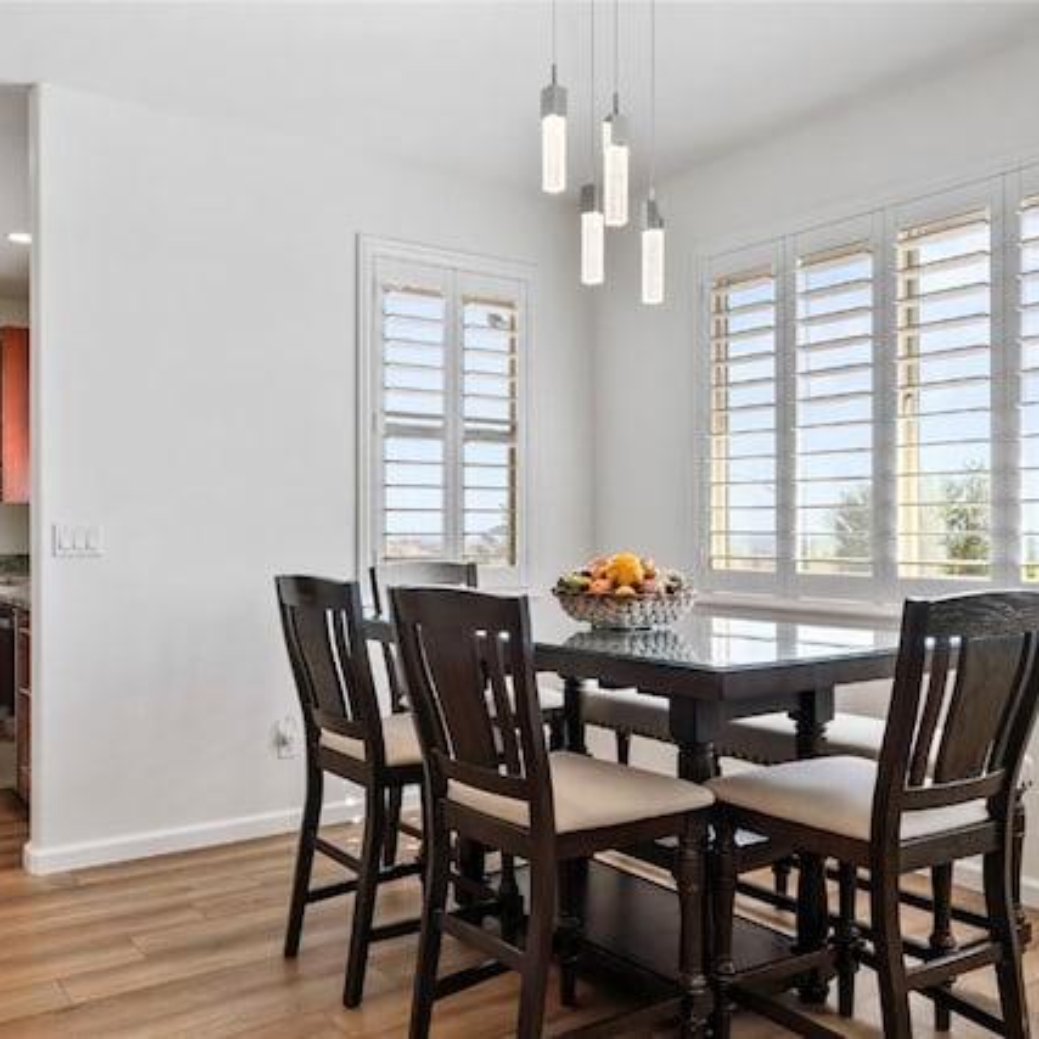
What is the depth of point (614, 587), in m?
2.60
